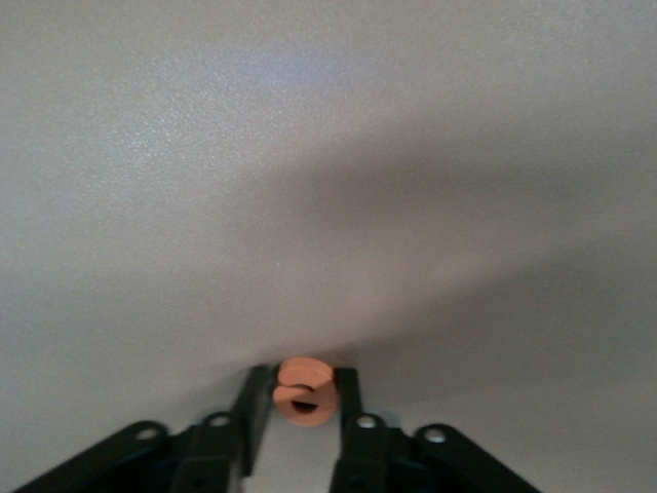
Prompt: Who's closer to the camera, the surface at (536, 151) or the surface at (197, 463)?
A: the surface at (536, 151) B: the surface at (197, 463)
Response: B: the surface at (197, 463)

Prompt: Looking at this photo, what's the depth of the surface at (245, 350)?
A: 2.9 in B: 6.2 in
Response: B: 6.2 in

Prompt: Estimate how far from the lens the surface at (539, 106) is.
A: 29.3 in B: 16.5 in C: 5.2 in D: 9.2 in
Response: C: 5.2 in

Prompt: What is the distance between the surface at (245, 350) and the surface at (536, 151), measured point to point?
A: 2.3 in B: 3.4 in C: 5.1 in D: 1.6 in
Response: C: 5.1 in

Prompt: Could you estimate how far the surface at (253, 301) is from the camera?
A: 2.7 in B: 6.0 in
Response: B: 6.0 in

